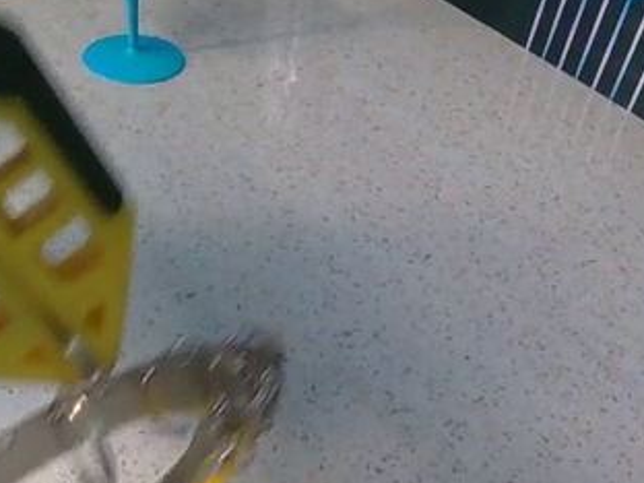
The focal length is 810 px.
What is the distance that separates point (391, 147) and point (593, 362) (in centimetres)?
21.3

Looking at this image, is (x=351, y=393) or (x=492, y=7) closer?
(x=351, y=393)

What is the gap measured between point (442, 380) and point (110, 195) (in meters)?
0.289

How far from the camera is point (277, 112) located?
584mm

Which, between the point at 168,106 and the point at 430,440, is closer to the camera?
the point at 430,440

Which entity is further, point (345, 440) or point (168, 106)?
point (168, 106)

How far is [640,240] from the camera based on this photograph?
0.516 meters

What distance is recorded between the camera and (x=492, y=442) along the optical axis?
37.5cm

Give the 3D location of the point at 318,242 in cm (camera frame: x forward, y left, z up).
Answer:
(47.5, 0.2, -0.1)

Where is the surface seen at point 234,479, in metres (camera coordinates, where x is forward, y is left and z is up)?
(0.340, 0.038, -0.103)

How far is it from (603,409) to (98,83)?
40.3cm

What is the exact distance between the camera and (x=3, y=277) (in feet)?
0.448

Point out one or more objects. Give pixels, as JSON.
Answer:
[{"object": "keyring", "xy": [38, 465]}]

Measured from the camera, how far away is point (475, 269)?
1.553ft

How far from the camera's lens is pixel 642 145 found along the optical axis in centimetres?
61.1

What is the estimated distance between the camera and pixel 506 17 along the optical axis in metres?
0.731

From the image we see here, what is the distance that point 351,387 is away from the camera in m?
0.391

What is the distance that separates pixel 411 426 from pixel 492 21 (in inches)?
18.74
